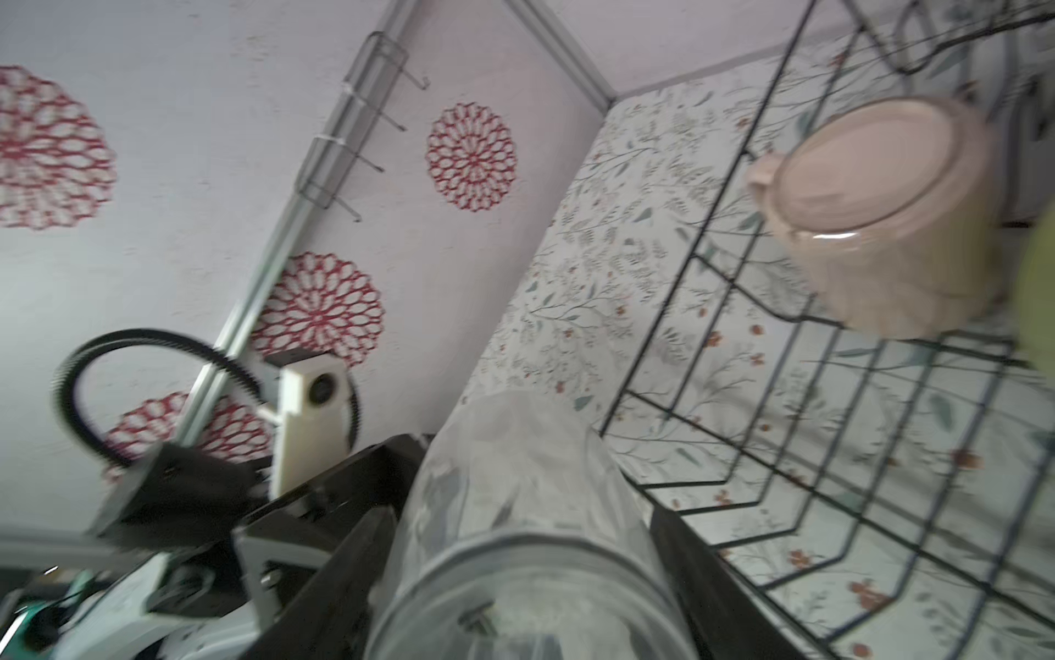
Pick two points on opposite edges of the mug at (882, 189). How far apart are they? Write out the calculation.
Actual span ~ 13.5 cm
Opposite edges: (845, 114), (952, 328)
Span in the image = sqrt((952 - 845)**2 + (328 - 114)**2) = 239 px
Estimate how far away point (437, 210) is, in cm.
66.3
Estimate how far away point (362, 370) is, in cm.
67.9
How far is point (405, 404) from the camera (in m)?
0.73
